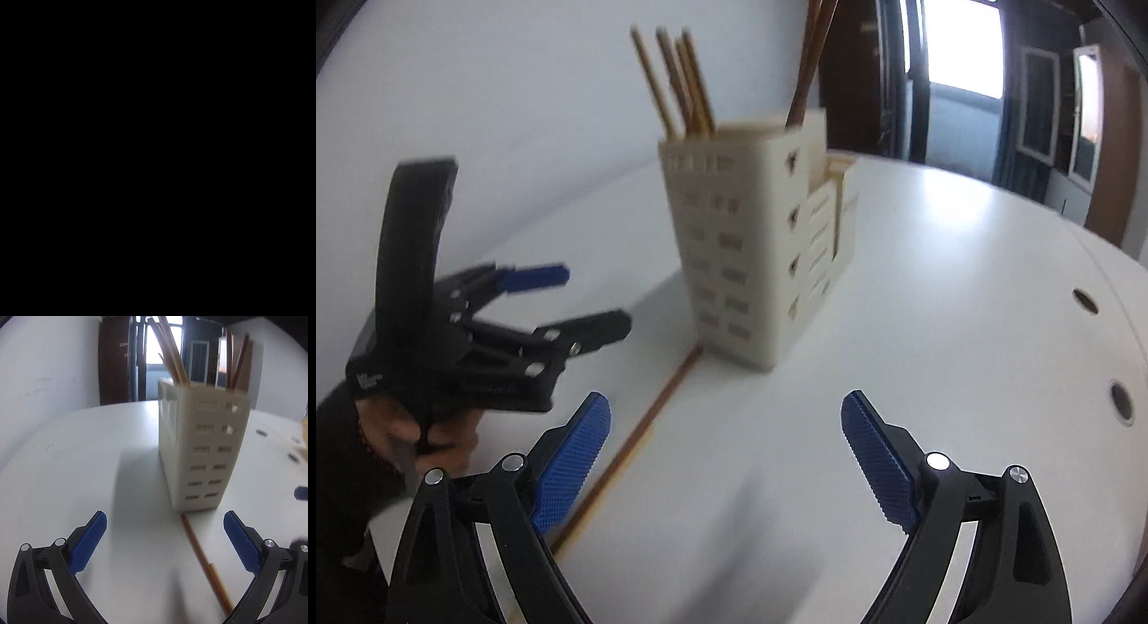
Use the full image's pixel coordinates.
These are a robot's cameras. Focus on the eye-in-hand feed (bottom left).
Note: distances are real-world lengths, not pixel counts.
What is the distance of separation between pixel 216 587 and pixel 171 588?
0.168 feet

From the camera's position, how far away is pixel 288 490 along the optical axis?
0.216 metres

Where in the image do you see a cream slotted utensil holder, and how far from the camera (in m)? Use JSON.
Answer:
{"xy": [200, 448], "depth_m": 0.142}

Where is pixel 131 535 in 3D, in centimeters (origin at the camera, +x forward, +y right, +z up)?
(17.8, -3.1, -8.6)

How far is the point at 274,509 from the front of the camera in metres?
0.186

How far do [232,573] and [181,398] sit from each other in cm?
20.6

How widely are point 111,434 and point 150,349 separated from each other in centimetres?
300.4

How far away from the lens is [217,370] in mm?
1882

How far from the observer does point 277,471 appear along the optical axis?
0.269 meters

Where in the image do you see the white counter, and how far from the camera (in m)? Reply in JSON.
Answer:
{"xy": [67, 482], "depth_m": 0.258}

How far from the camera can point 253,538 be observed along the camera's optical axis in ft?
0.208

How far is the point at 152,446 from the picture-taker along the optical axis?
0.356 metres

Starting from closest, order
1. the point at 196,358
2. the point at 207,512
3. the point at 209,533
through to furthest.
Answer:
the point at 209,533
the point at 207,512
the point at 196,358

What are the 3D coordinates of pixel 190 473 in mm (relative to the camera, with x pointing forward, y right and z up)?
(162, 42, -4)

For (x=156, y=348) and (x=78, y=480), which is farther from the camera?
(x=156, y=348)

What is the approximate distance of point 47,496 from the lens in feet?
0.735

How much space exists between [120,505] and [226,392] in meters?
0.205

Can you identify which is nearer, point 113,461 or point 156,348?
point 113,461

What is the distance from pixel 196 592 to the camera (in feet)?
0.366
